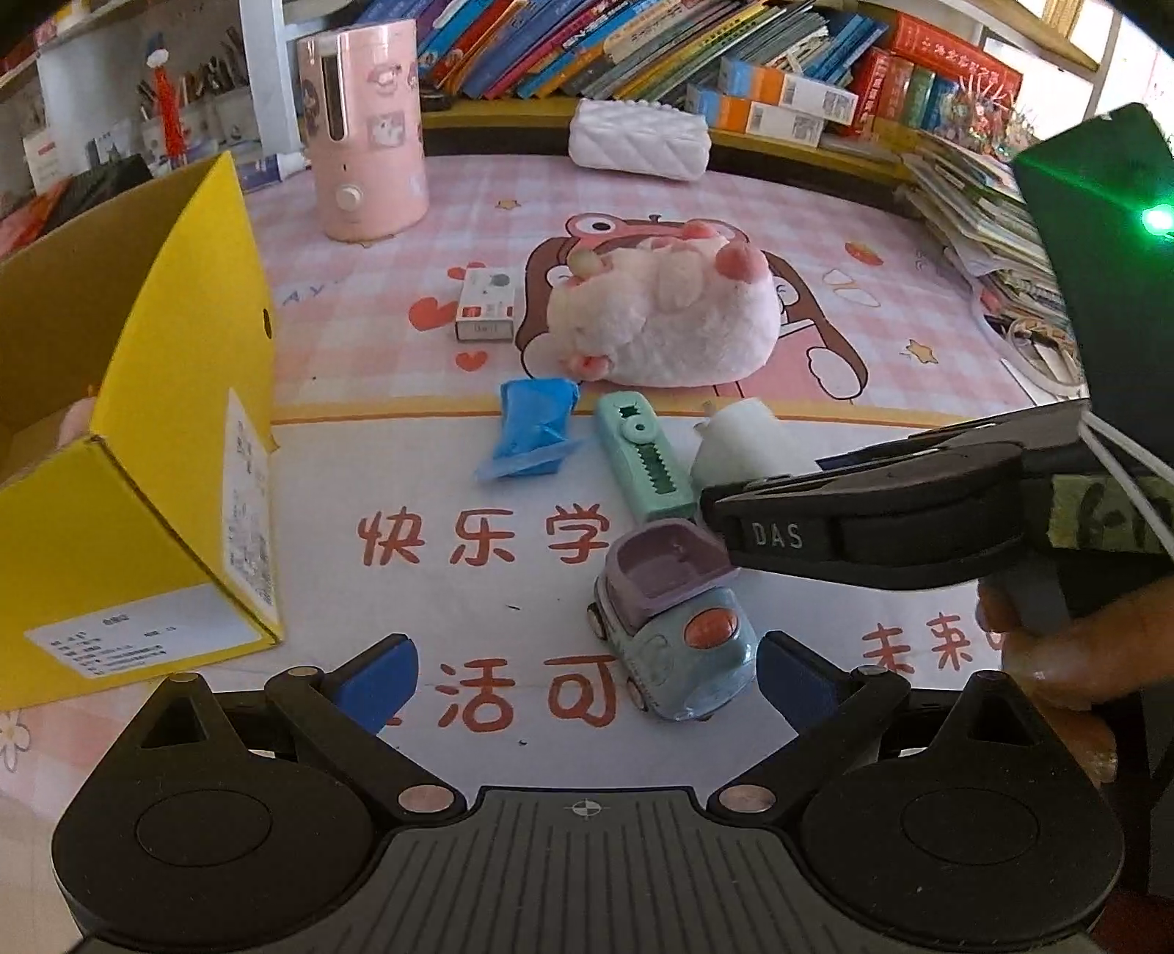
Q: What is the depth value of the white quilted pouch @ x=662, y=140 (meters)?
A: Around 0.389 meters.
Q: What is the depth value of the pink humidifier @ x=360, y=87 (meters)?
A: Around 0.245 meters.
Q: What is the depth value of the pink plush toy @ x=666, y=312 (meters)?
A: Around 0.218 meters.
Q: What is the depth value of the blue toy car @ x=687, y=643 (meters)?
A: Around 0.150 meters.
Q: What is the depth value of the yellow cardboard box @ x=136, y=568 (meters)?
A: Around 0.113 meters.
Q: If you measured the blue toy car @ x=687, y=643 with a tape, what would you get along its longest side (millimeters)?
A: Around 62 millimeters.
